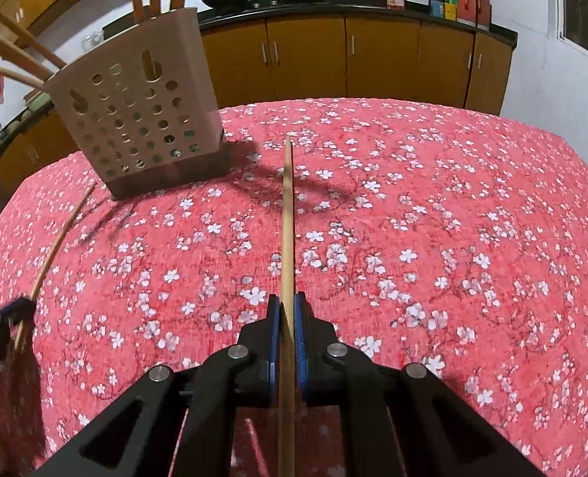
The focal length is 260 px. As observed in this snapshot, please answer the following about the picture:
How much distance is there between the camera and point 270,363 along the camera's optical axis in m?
0.07

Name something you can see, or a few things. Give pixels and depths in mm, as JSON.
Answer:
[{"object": "holder", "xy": [138, 114], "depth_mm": 149}]

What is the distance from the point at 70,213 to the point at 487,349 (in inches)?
15.33

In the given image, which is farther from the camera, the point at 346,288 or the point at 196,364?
the point at 346,288

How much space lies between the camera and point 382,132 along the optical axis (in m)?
0.24

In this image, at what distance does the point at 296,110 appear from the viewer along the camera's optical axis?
27.7cm

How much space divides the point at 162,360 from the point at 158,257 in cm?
7.3

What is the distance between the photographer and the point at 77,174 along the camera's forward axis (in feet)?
0.87

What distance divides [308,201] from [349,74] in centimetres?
126.9

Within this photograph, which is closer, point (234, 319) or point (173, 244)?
point (234, 319)

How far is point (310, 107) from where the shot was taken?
28.1cm

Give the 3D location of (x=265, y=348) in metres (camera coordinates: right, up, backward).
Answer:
(-0.009, -0.035, -0.076)

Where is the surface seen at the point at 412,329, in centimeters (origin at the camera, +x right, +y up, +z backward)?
(6.1, -4.7, -11.6)

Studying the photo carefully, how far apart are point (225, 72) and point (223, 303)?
1.30 m

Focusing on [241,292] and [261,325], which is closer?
[261,325]

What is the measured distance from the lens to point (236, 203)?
0.18 m

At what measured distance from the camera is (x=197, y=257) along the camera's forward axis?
0.15 m

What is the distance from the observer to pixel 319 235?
15.9 centimetres
